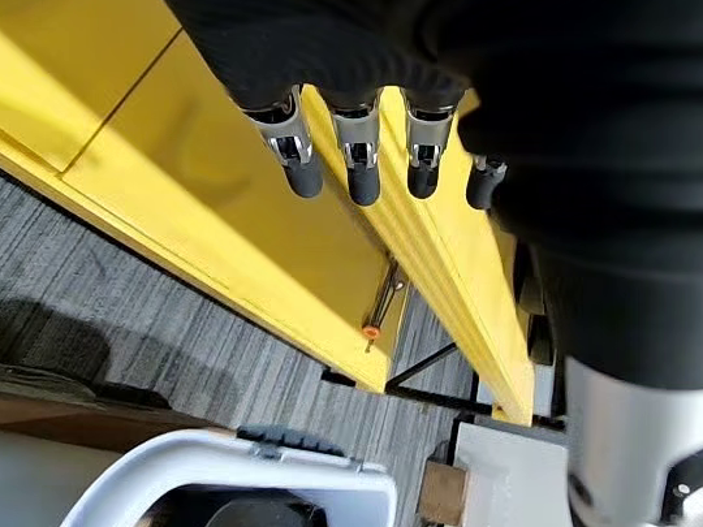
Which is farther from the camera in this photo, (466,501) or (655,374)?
(466,501)

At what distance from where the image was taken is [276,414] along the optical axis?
822mm

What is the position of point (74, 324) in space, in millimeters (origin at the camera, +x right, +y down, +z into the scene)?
(-341, 77, 533)

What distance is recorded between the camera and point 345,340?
0.691 m

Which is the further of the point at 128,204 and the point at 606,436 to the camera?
the point at 128,204

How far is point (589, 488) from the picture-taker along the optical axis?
0.068m

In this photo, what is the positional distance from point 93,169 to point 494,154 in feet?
1.350

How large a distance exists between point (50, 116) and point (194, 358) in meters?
0.417

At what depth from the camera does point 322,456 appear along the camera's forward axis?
13.68 inches

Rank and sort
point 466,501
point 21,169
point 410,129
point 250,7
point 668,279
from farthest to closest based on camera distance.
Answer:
point 466,501 → point 21,169 → point 410,129 → point 250,7 → point 668,279

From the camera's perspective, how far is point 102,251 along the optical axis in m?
0.560

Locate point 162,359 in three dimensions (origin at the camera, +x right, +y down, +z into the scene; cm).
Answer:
(-27.9, 14.4, 62.6)

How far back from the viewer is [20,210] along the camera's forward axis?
0.494 metres

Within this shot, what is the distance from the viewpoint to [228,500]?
0.293 m

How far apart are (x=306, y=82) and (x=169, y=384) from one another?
2.122 feet

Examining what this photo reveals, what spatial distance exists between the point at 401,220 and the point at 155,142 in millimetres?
315

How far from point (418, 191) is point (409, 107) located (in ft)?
0.157

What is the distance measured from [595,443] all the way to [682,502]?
0.049ft

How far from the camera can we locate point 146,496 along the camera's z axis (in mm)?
217

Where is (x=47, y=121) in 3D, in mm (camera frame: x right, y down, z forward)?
(-245, -114, 356)

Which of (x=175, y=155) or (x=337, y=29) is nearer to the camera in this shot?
(x=337, y=29)

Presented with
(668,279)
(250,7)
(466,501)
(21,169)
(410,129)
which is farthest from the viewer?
(466,501)

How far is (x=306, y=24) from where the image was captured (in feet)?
0.235
